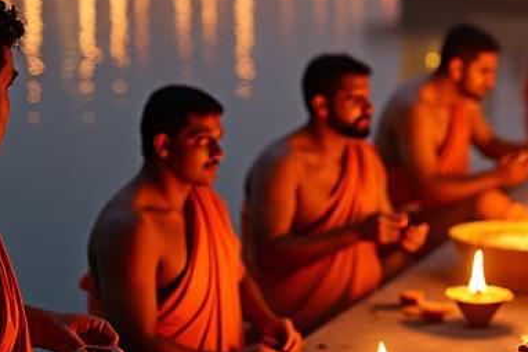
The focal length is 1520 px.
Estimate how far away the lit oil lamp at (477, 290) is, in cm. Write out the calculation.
Edge pixels: (483, 256), (446, 297)
Real size ≈ 18.1 cm
Apparent size = √((483 − 446)² + (297 − 256)²) = 55 px
Depth = focal length × real size / apparent size = 1520 × 18.1 / 55 = 500.2 cm
